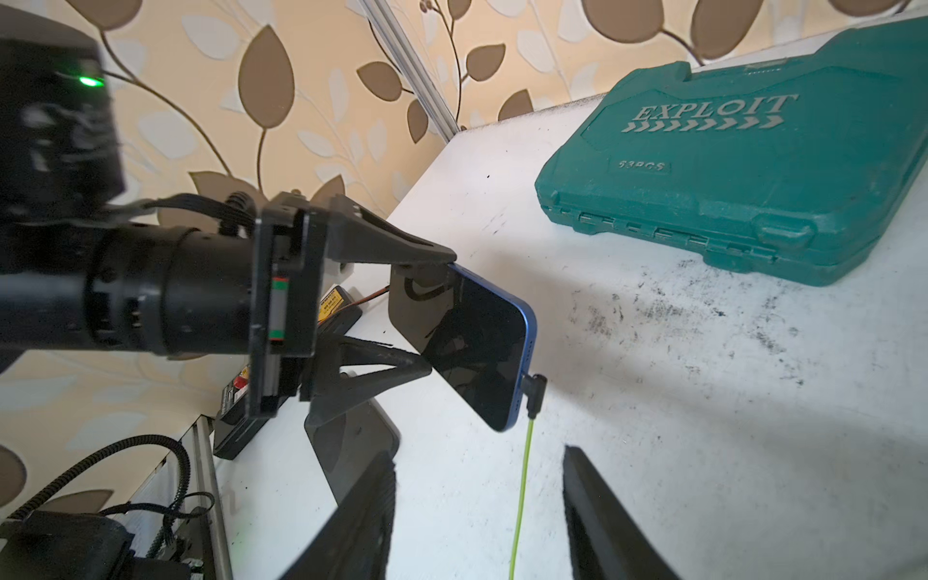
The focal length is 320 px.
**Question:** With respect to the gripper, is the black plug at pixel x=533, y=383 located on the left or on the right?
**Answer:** Right

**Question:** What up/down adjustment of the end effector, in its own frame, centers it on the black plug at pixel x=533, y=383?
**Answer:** 1.1 inches down

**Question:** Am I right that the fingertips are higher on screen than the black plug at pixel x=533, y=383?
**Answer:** No

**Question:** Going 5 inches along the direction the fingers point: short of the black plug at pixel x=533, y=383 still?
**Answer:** No

